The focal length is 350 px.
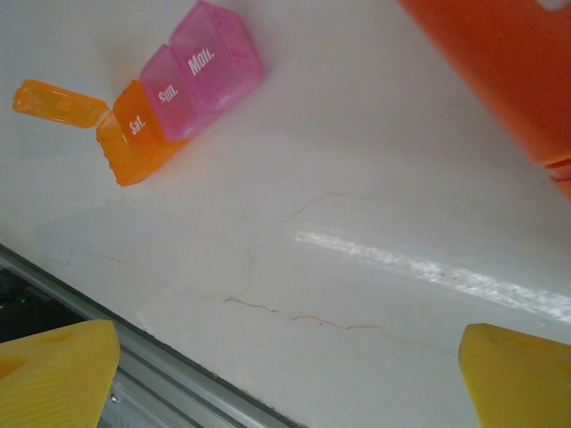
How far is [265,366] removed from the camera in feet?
0.675

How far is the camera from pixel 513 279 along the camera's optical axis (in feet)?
0.402

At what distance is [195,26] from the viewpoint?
14.6 cm

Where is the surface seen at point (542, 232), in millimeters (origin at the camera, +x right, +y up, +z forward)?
(85, -6, 115)

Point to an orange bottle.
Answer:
(504, 76)

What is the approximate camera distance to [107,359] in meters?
0.090

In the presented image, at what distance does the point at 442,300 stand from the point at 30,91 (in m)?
0.210

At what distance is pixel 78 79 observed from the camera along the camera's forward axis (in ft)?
0.793

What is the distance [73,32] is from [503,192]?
26.8cm

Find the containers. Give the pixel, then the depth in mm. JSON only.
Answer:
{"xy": [183, 93], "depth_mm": 160}

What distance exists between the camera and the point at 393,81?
0.130 metres

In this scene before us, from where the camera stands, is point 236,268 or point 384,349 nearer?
point 384,349

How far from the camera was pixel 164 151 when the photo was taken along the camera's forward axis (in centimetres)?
18.5

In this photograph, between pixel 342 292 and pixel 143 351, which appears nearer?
pixel 342 292

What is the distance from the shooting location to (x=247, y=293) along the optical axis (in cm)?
19.9

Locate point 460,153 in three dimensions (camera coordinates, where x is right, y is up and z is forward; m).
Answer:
(0.062, 0.021, 0.122)

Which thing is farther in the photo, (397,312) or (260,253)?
(260,253)

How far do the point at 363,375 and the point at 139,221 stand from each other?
0.173 meters

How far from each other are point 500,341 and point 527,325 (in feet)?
0.195
